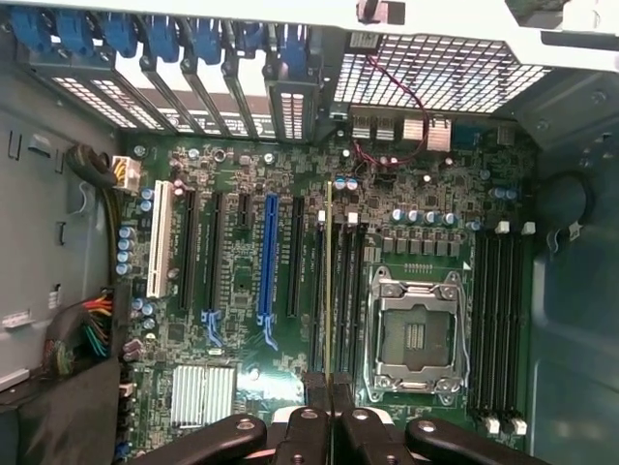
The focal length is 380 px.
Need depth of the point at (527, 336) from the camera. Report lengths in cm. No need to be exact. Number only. 30
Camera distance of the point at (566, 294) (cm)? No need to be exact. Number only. 27
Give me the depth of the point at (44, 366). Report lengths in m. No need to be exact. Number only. 0.22
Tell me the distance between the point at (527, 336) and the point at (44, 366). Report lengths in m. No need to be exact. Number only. 0.34
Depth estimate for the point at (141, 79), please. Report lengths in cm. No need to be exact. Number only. 20
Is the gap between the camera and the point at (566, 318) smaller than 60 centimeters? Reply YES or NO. YES
